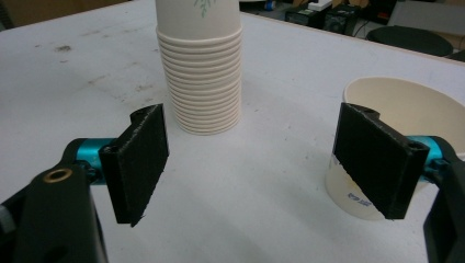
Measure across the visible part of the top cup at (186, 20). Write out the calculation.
Physical size ≈ 6.3 cm
Endpoints: (157, 20), (239, 20)
Size in pixels = 239 - 157 = 82 px
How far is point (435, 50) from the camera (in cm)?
87.9
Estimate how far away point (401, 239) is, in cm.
16.0
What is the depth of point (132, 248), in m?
0.156
